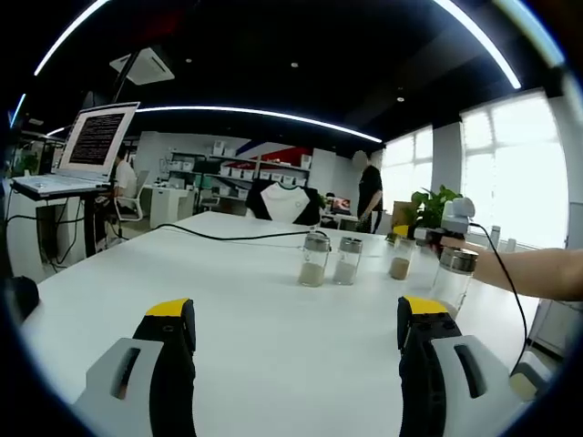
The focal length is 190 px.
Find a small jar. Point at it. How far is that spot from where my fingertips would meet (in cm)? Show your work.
Where the fingertips would meet: pixel (293, 290), depth ≈ 12.4 cm
Small jar: pixel (316, 245), depth ≈ 32.3 cm
Ahead = object depth - fingertip depth = 32.3 - 12.4 = 19.9 cm
Right of the fingertips ≈ 3.5 cm
Down from the fingertips ≈ -0.2 cm
Distance = √(ahead² + right² + down²) = √(19.9² + 3.5² + (-0.2)²) = 20.2 cm
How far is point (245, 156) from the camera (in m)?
4.881
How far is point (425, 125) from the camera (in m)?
2.537
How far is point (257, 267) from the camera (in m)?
0.380
